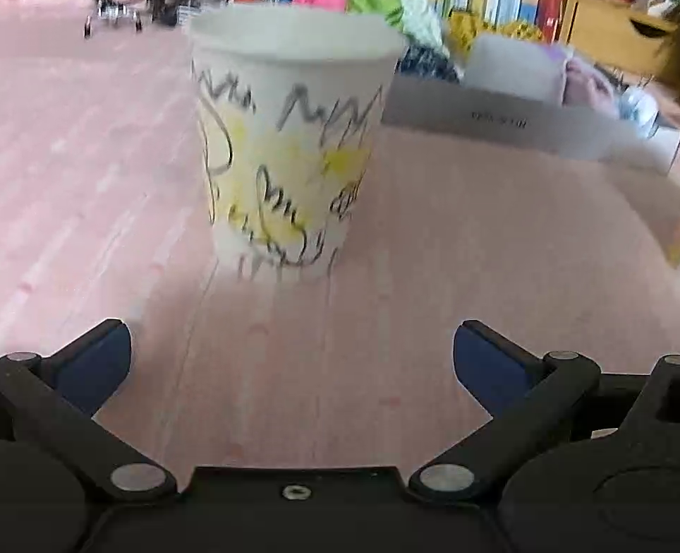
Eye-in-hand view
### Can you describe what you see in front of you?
A paper cup decorated with dark scribbles and yellow patches stands on a pinkish, wood-patterned surface, just beyond my open gripper. Behind it on the right is a shallow grey box holding assorted fabric-like items, with a row of colourful book-like objects and a wooden piece with a dark slot further back.

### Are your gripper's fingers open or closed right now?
Open

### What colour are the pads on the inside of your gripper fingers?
Dark blue

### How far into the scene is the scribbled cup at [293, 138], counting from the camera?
6.0 in

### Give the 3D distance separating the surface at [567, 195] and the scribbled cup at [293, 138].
7.7 in

